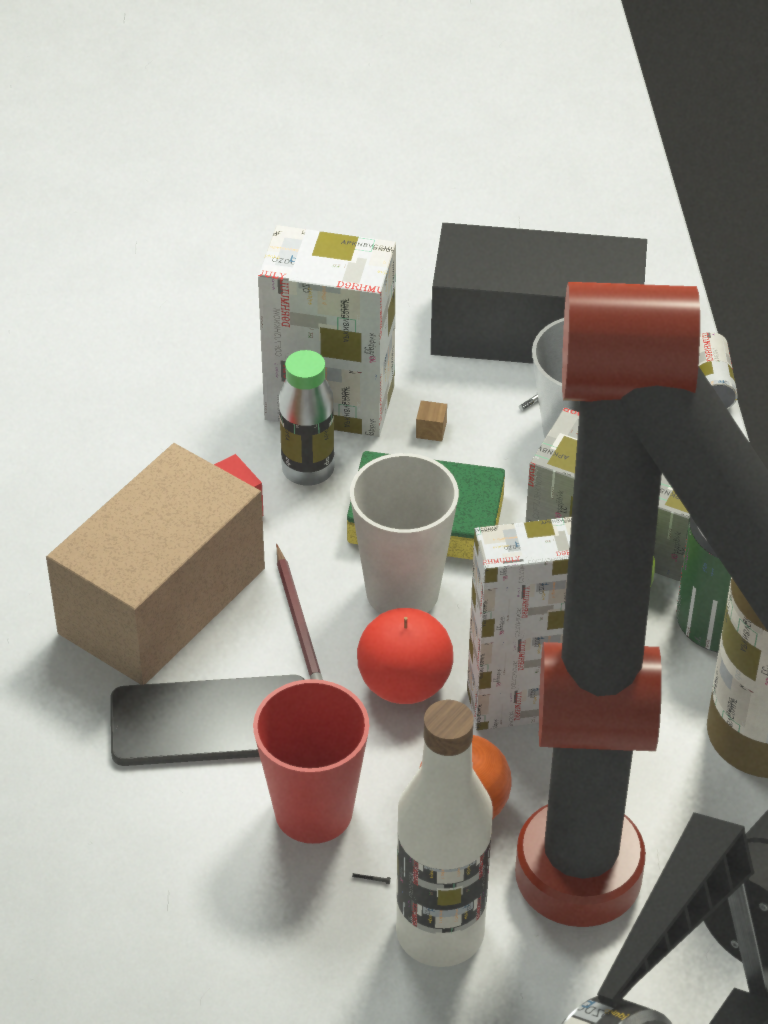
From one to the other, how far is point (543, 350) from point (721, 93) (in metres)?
1.807

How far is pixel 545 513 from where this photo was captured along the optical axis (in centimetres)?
182.4

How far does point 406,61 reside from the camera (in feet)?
7.382

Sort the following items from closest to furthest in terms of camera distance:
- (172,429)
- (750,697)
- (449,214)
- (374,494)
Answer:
(750,697), (374,494), (172,429), (449,214)

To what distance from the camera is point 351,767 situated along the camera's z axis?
1581 mm

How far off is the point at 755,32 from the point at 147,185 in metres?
1.798

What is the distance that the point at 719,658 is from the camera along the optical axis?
1.651 metres

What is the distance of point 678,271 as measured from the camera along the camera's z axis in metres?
2.049

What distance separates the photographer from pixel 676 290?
1.314 metres

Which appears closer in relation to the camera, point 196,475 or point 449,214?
point 196,475

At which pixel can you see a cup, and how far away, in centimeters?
(312, 740), 164.9 centimeters

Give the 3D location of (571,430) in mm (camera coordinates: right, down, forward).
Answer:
(144, -63, 1815)

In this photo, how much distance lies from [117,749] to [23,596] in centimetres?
17.2

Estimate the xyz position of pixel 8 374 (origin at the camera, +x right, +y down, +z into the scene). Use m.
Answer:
(-0.311, -0.114, 1.959)

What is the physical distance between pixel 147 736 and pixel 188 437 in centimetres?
30.8

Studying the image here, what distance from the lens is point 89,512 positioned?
1.854 m

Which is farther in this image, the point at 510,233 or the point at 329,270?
the point at 510,233

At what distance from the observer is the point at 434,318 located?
1945mm
